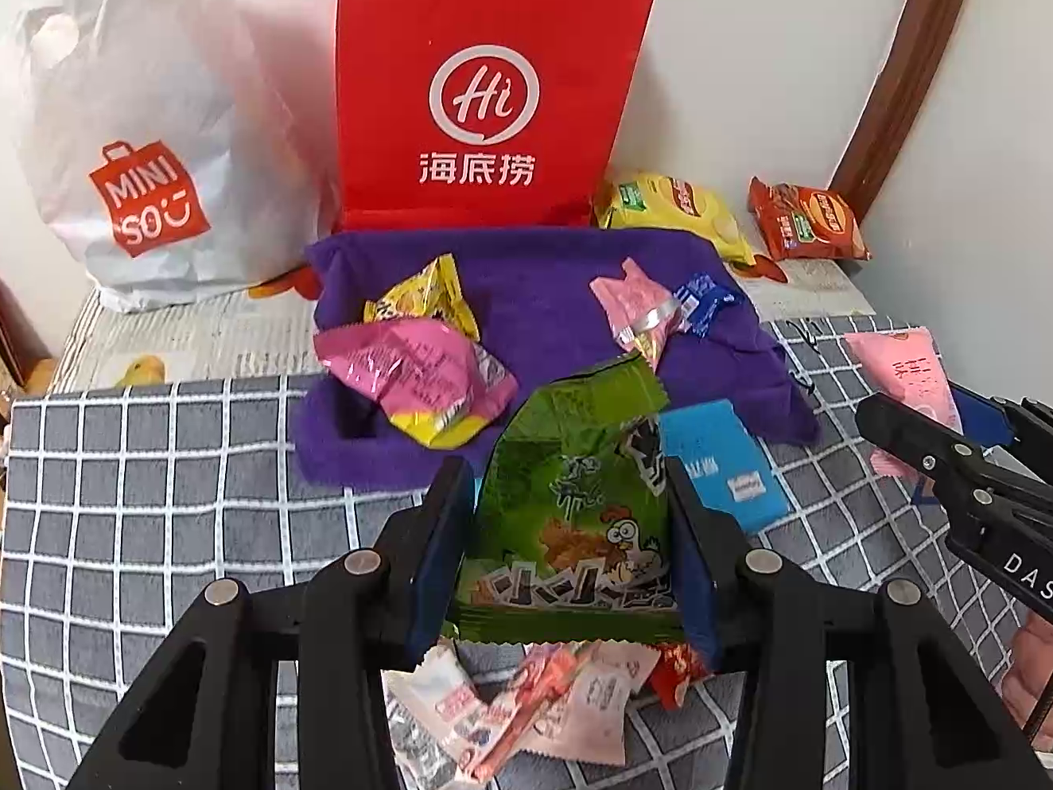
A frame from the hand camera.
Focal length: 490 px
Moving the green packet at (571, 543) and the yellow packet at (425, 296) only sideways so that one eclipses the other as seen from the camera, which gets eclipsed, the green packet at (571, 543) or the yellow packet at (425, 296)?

The yellow packet.

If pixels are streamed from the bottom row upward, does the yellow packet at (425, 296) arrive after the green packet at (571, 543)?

Yes.

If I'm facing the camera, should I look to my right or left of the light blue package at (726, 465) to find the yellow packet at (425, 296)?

Right.

